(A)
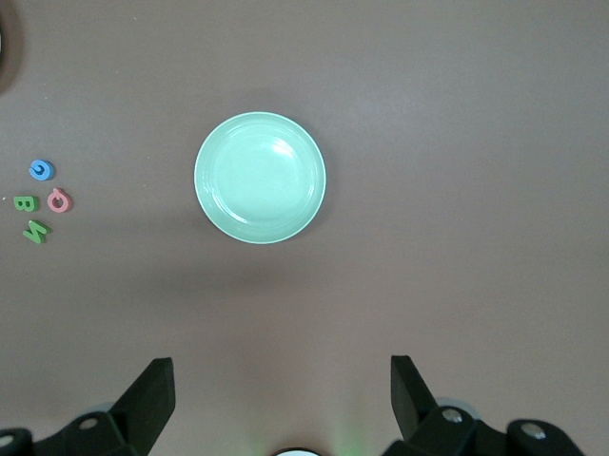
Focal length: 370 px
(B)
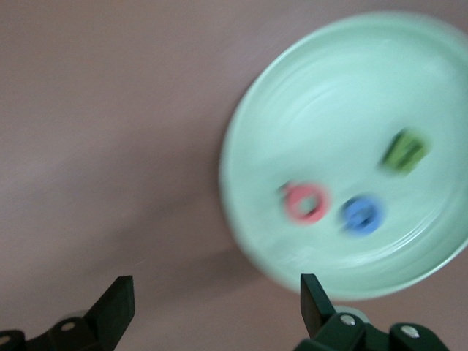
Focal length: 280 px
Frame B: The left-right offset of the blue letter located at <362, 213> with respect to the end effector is 4.4 inches to the right.
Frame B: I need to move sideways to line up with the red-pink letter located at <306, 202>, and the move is 2.6 inches to the right.
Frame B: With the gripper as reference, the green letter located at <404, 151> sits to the right.
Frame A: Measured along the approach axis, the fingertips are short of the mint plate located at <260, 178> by 16.8 inches.
